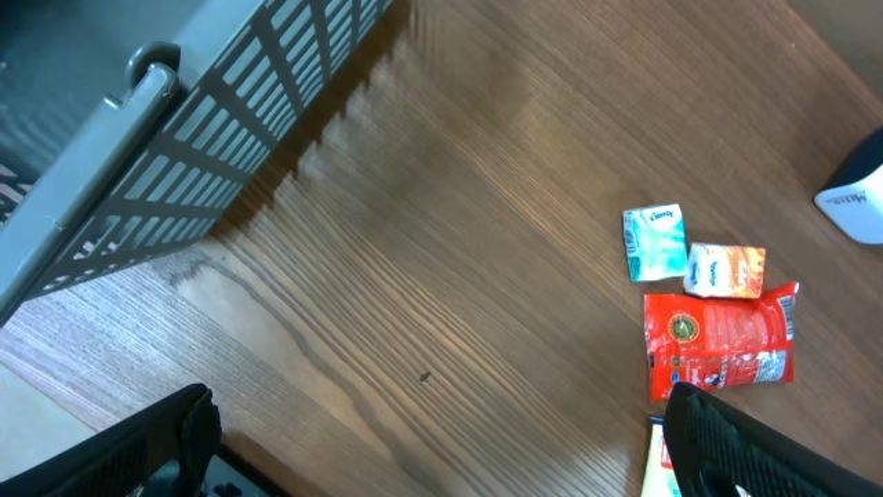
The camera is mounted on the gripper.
(1) Depth estimate for the teal pack near (x=651, y=222), please. Answer in millimeters. Answer in JSON.
Solution: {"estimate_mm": 438}
(2) Does the teal pack near (x=651, y=222) measure less than 110 mm from side to side? Answer in JSON.
Solution: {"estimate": true}
(3) What's the camera's distance to the red bag near (x=719, y=340)? Answer in millimeters. Answer in JSON.
Solution: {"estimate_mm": 446}
